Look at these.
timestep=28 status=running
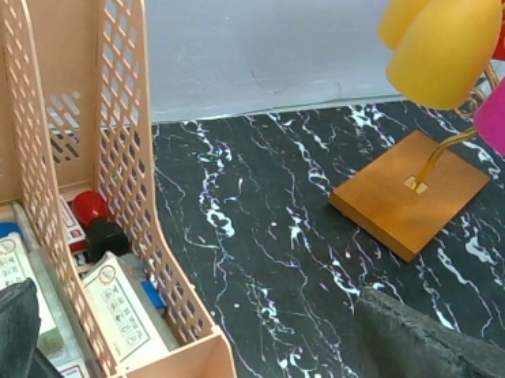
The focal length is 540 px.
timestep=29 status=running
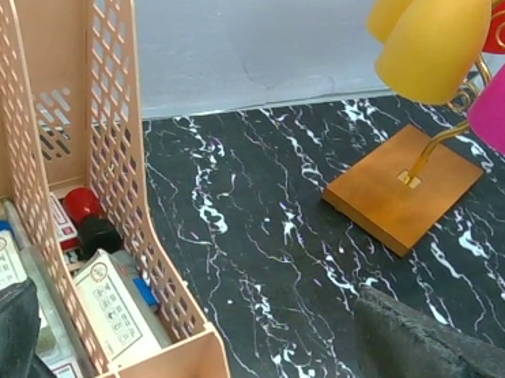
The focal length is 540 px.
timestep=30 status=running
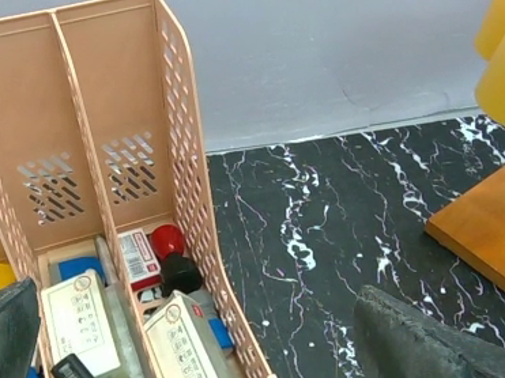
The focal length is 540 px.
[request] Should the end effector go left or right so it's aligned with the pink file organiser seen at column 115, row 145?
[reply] Left.
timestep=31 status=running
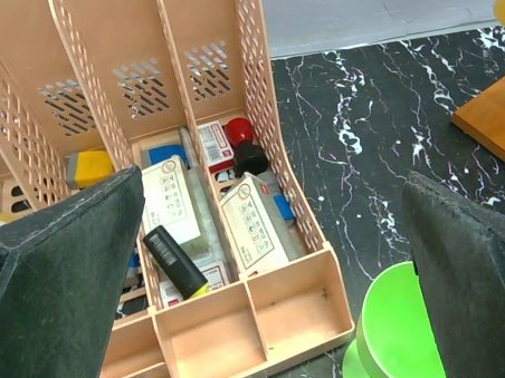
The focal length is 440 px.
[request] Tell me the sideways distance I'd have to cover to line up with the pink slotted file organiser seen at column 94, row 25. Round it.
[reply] Left by 7 inches.
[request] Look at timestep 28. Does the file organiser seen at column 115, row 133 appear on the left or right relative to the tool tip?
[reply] Left.
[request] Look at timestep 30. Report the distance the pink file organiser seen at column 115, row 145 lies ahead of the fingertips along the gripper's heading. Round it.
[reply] ~12 inches.
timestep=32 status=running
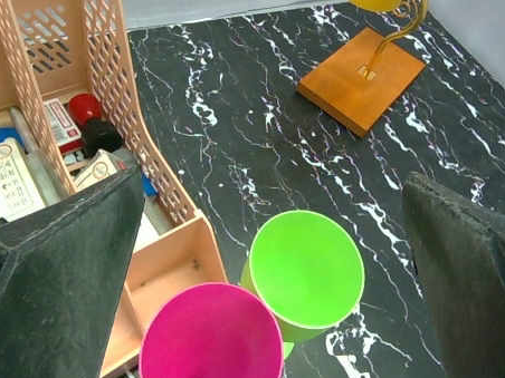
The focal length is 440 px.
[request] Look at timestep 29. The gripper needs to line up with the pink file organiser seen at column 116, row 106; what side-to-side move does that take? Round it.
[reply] Left by 3 inches.
